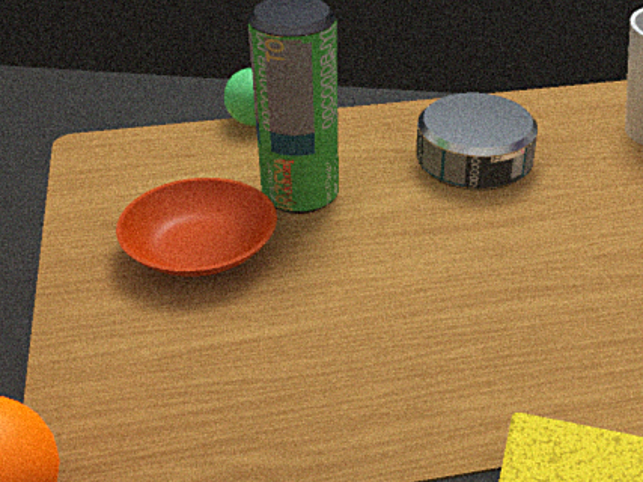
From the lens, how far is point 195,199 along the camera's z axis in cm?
61.8

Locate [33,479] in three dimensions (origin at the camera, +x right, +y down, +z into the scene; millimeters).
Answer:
(-123, 102, 403)

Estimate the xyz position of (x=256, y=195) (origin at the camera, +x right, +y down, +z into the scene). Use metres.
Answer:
(-0.042, -0.030, 0.605)

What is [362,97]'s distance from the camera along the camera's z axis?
75.4 cm

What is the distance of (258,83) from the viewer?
57.2cm

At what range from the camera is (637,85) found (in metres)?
0.659

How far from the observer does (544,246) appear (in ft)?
1.927

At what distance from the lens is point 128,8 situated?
1.068 metres

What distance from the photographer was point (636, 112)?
672 mm

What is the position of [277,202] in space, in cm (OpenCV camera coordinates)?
(-2.9, -2.5, 61.7)

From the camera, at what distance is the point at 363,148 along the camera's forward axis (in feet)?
2.253

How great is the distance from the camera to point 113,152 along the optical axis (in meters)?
0.689
